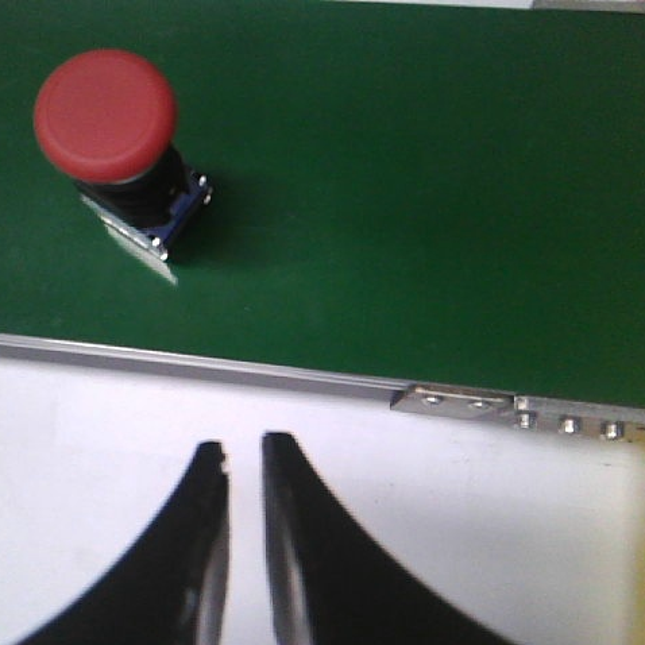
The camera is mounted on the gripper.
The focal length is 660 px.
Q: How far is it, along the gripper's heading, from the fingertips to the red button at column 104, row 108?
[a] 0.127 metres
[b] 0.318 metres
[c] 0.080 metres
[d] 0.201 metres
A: c
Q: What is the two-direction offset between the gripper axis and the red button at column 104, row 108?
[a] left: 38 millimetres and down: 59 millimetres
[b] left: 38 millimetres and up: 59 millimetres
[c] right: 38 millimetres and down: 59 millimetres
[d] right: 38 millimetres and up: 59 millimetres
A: b
